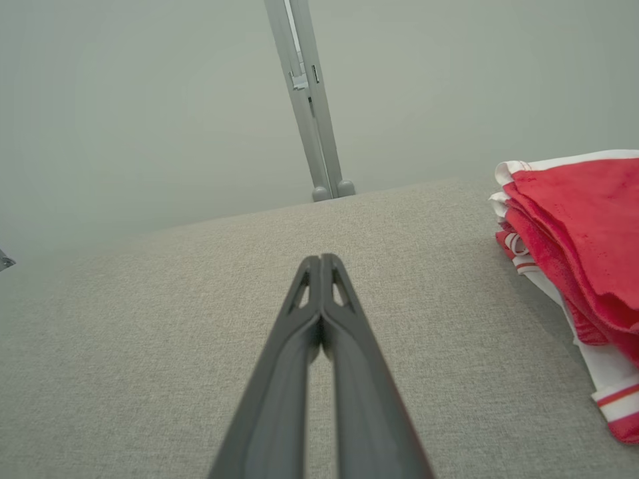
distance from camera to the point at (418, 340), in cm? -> Around 23.5 centimeters.
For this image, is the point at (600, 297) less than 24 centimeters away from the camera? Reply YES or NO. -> YES
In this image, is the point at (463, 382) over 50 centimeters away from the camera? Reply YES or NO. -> NO
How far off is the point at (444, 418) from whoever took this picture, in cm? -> Roughly 19.3 centimeters.
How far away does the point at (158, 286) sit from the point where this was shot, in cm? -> Roughly 35.7 centimeters from the viewpoint.
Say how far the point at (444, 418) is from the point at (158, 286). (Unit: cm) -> Around 30.5 centimeters, point to point.
